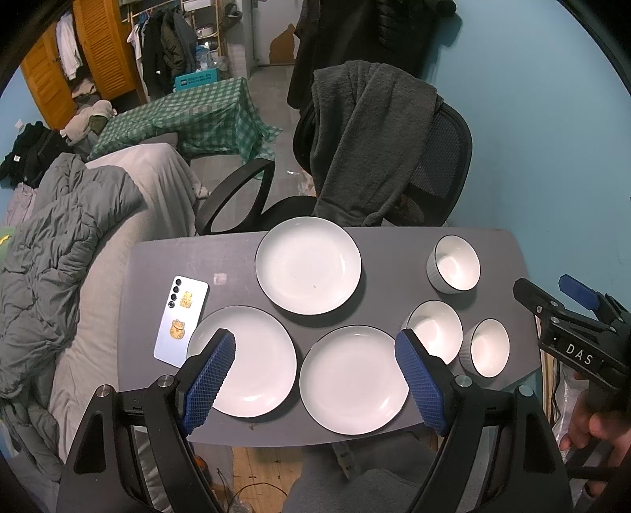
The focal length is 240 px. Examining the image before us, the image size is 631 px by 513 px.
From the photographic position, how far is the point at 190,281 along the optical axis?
15.01 inches

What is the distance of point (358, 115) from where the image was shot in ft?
1.477

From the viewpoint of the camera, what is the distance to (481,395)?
0.201 feet

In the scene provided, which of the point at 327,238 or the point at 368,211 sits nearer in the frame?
the point at 327,238

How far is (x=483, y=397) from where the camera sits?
6.0 cm

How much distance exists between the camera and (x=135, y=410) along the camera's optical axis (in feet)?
0.176

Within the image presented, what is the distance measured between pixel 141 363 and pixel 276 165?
128.5cm

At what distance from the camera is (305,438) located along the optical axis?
30.5 centimetres

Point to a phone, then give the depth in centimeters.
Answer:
(182, 318), 35.6 centimeters

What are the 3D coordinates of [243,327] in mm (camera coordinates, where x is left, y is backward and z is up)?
(110, -353, -94)

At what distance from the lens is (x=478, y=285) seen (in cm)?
42.6

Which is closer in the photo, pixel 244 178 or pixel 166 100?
pixel 244 178

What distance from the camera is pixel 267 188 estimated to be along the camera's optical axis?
2.203 ft

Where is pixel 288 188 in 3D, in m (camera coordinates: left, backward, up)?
(0.149, -1.290, 0.425)

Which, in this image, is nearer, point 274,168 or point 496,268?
point 496,268

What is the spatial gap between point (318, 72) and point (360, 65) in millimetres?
94

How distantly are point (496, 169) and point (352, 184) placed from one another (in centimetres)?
43.3

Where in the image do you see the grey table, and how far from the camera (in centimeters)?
(237, 253), 41.3 centimeters

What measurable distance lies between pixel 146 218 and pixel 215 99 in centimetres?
88.4
